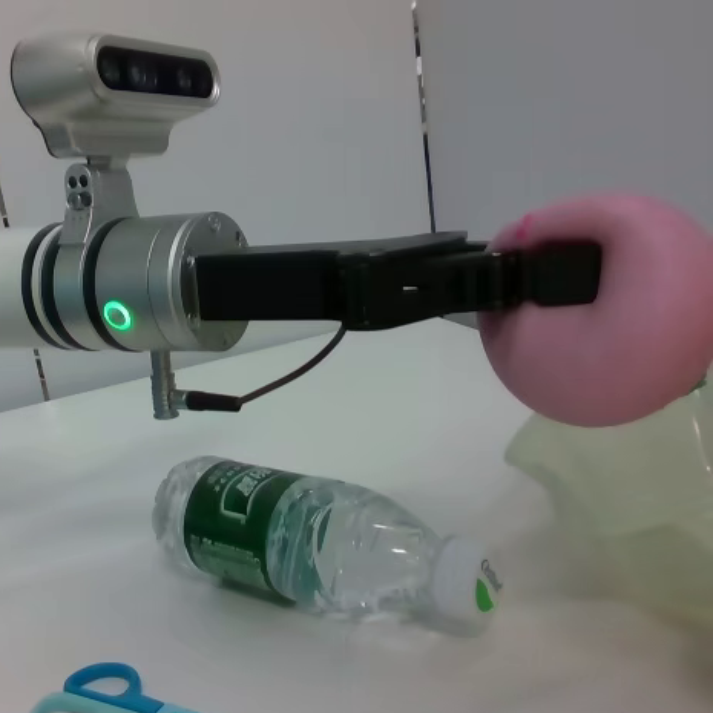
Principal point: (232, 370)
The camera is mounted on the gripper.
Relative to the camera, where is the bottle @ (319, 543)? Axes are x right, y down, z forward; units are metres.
(0.039, 0.077, 0.412)
